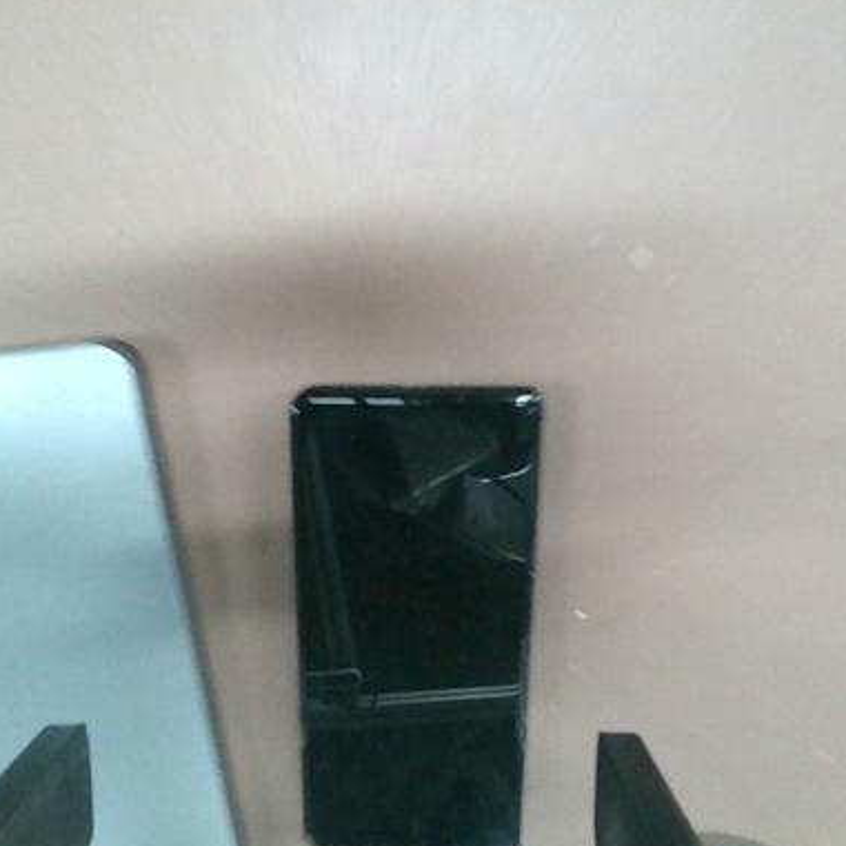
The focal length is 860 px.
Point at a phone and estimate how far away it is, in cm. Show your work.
Location: (418, 611)
Opposite edges: (298, 621), (529, 621)
Size in pixels = 529 − 298 = 231 px
True size ≈ 6.8 cm
Distance from the camera = focal length × true size ÷ size in pixels = 860 × 6.8 ÷ 231 = 25.3 cm
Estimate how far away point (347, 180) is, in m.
0.226
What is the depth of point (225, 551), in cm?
25.8
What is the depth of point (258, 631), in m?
0.267
